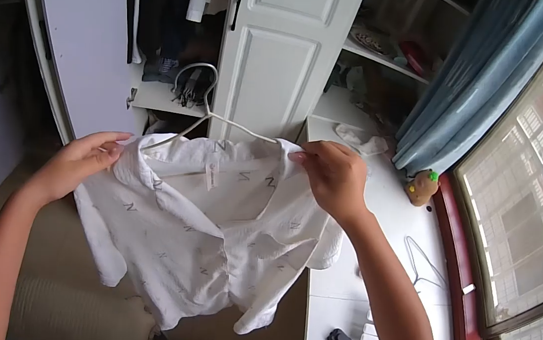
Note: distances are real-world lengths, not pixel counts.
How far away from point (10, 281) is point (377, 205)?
119.8 cm

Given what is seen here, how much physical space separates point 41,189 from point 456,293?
1.24m

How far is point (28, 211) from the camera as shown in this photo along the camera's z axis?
257 mm

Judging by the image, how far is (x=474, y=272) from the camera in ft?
3.16

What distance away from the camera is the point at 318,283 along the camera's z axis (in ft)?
2.79

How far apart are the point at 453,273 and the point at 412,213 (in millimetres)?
312

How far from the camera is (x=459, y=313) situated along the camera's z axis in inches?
34.21

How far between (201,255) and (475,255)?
3.575ft

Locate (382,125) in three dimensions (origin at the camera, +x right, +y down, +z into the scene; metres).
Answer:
(0.548, -0.220, 1.422)

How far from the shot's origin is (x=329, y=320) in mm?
787

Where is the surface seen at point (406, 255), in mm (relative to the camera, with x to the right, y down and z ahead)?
(525, 308, 1049)

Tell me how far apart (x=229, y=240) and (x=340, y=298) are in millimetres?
505

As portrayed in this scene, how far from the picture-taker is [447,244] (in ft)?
3.50

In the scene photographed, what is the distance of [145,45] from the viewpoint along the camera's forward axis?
1.08m

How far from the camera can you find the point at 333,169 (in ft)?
1.18

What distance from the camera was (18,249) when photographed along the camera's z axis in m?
0.25

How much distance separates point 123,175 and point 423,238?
3.726ft

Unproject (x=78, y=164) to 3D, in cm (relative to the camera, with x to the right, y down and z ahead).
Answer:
(-21.4, -1.0, 29.1)
